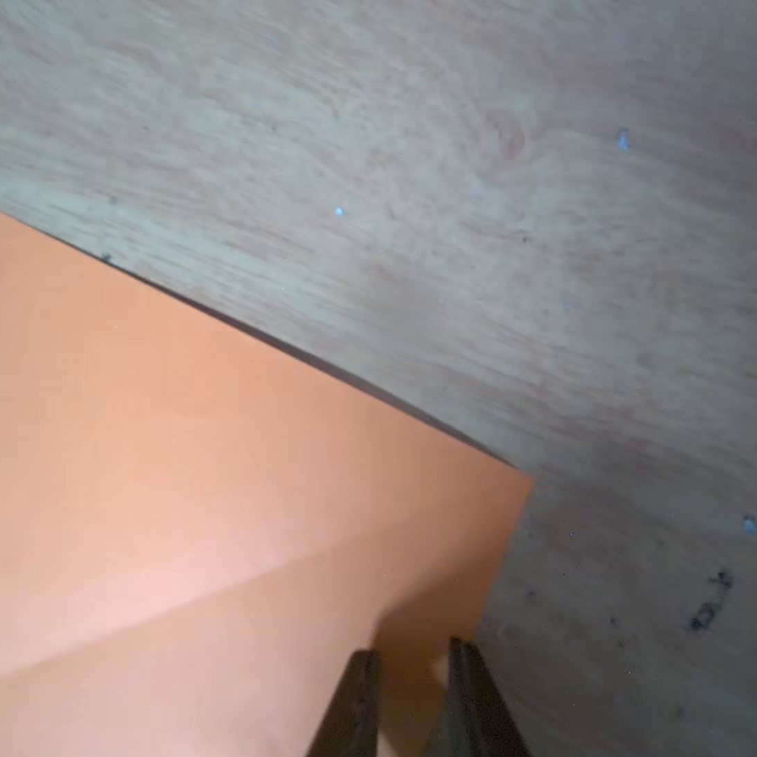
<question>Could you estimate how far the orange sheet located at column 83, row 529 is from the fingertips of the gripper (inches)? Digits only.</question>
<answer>3.0</answer>
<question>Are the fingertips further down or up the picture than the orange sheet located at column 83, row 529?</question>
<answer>down</answer>
